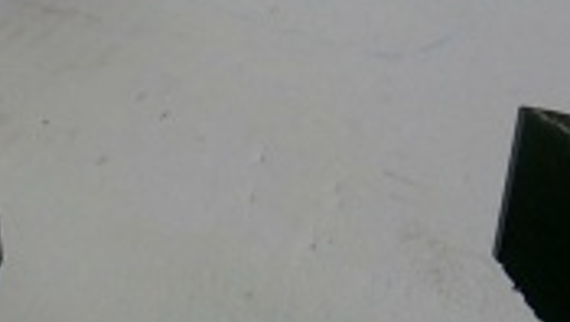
So how far away from us is the spot at x=40, y=63 in this picture? Answer in centimeters. Leave out the unit.

28.2

What distance separates the spot at x=40, y=313 from the camera? Answer in centimeters. Leave out the unit.

19.4

Camera-to-spot at x=496, y=287 range? Answer in centimeters. Leave out the unit.

21.5

Q: distance between the spot at x=236, y=190 and the spot at x=30, y=258? Answer in centimeters. Leave out the unit.

7.0

What distance is the spot at x=30, y=258 from the camera at? Answer in centimeters. Leave out the unit.

20.8

